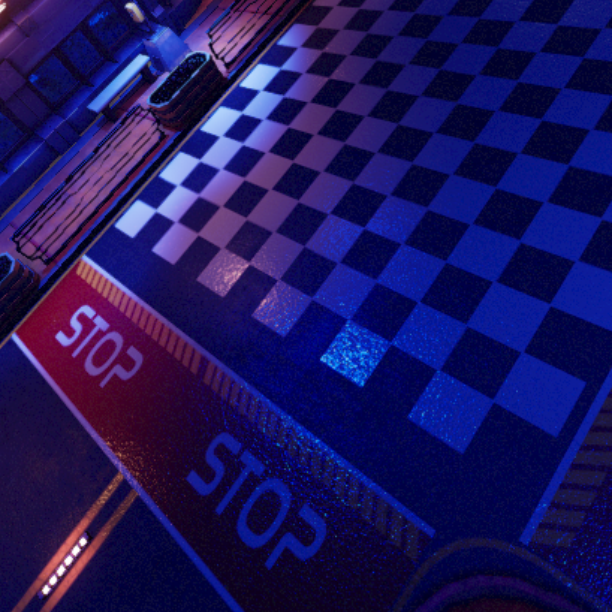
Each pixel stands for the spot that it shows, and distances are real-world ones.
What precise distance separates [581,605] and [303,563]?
11.6 ft

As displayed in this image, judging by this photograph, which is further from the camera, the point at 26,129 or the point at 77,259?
the point at 26,129

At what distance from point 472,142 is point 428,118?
1261mm

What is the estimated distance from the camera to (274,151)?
11679 millimetres

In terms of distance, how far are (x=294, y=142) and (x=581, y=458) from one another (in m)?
8.71

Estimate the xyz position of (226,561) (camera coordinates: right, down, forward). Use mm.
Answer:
(-1258, 3930, 7783)

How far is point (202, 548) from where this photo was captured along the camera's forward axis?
26.2 feet

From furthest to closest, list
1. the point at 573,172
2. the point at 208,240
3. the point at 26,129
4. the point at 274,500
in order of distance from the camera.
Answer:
1. the point at 26,129
2. the point at 208,240
3. the point at 573,172
4. the point at 274,500

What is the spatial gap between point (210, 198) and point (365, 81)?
16.1ft

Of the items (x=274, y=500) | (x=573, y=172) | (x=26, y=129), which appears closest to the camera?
(x=274, y=500)

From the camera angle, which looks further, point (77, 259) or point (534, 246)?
point (77, 259)

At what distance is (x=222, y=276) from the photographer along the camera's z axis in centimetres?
1043

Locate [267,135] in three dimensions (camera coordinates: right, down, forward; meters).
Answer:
(-1.03, -4.47, 12.07)

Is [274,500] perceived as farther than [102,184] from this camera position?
No

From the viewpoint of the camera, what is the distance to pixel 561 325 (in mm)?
7631

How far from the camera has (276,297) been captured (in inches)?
382

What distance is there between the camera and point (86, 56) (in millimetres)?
14693

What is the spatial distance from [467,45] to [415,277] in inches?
250

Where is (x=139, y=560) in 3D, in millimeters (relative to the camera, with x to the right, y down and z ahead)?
(-2790, 4185, 8264)

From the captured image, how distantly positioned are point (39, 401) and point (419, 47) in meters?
12.3

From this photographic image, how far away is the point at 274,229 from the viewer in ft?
34.5

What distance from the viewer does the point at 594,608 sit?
6.15 meters

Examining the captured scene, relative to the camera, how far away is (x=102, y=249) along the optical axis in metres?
12.3
